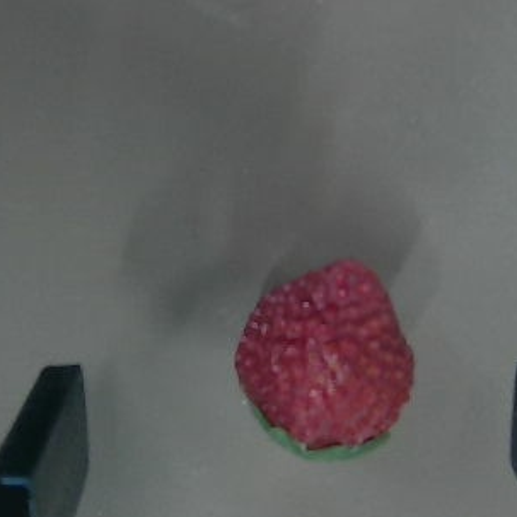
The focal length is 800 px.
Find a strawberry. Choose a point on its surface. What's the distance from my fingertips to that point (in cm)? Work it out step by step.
Where the fingertips would meet: at (297, 392), depth: about 15.9 cm
Strawberry: at (323, 359), depth: about 13.9 cm
Forward = object depth - fingertip depth = 13.9 - 15.9 = -2.0 cm
Right of the fingertips: about 0.3 cm
Down from the fingertips: about -1.1 cm
Distance = sqrt(forward^2 + right^2 + down^2) = sqrt((-2.0)^2 + 0.3^2 + (-1.1)^2) = 2.3 cm
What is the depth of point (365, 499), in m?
0.196
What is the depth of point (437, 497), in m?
0.197
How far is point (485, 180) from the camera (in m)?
0.149
